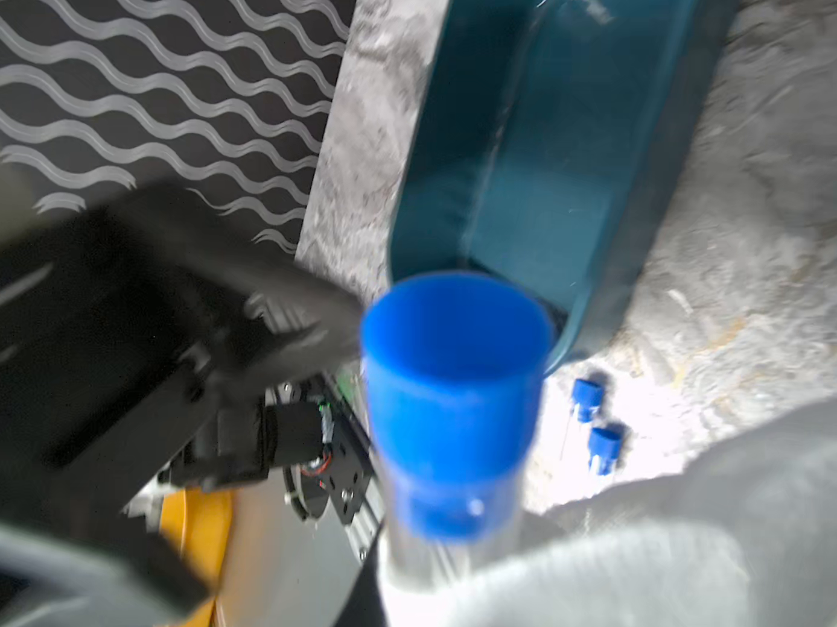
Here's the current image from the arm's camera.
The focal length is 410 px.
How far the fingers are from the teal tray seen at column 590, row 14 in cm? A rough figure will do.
27 cm.
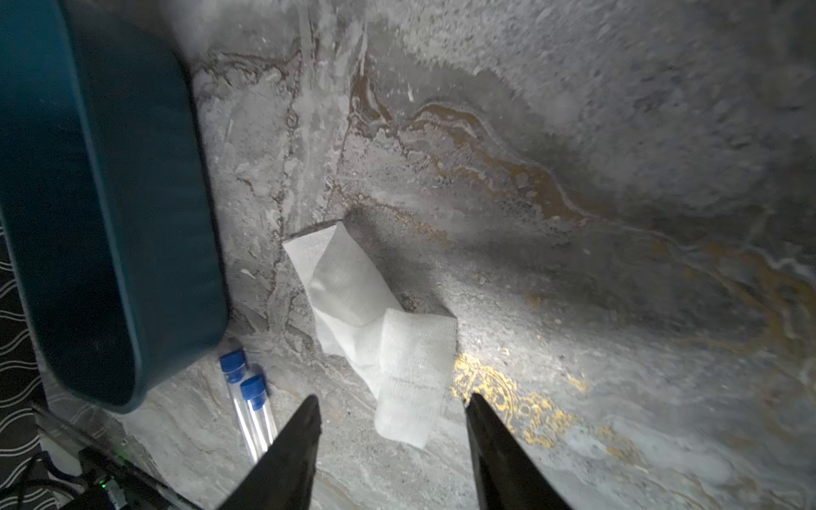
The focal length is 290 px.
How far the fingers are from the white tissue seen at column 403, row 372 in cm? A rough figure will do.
5 cm.
